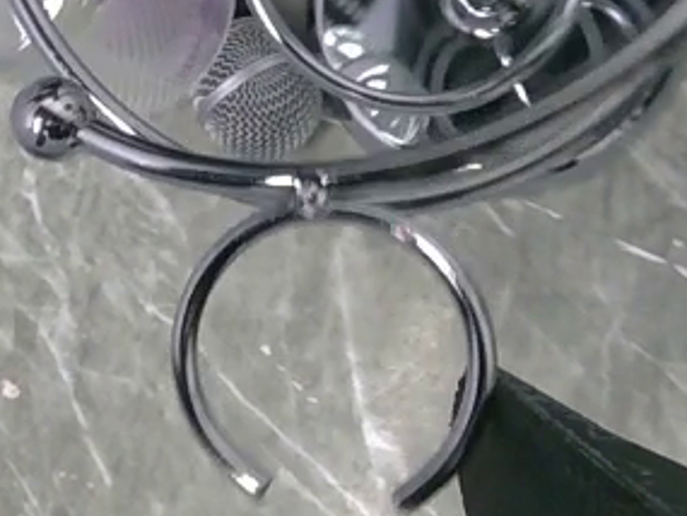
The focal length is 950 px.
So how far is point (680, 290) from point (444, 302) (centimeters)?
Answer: Straight-line distance, point (680, 290) to point (444, 302): 8.7 centimeters.
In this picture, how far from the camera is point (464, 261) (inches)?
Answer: Measured from the camera, point (464, 261) is 15.2 inches away.
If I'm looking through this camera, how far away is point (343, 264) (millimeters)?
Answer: Point (343, 264) lies at roughly 399 millimeters from the camera.
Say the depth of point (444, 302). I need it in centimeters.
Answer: Point (444, 302) lies at roughly 38.9 centimeters from the camera.
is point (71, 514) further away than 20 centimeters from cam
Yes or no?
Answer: yes
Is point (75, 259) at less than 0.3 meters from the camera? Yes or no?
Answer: no
